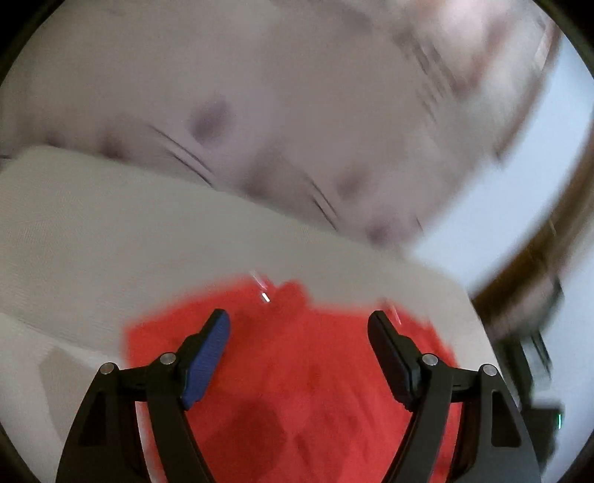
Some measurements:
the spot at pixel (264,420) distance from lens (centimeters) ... 14
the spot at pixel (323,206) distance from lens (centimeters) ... 39
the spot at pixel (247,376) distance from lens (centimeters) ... 16
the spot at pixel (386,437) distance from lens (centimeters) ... 16
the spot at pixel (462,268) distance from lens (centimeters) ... 62
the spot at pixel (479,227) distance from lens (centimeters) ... 49
